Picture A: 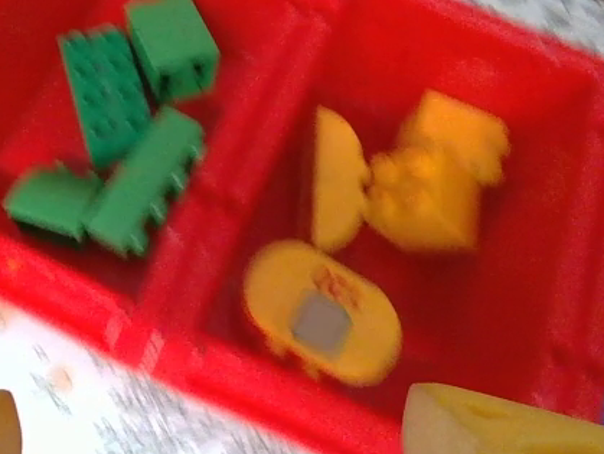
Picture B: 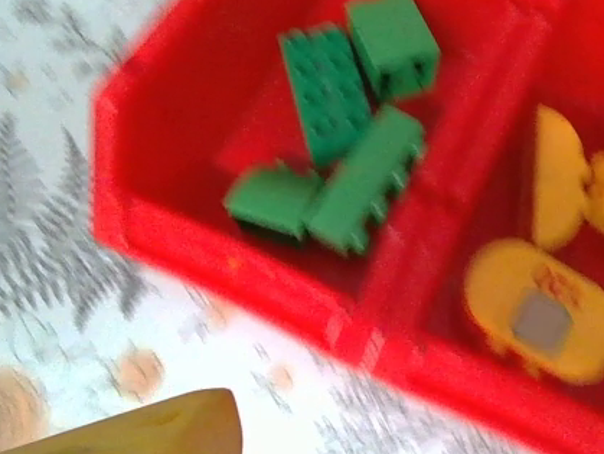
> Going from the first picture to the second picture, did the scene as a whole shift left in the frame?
no
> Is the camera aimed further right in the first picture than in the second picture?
yes
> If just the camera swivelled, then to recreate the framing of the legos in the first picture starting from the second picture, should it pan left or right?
right
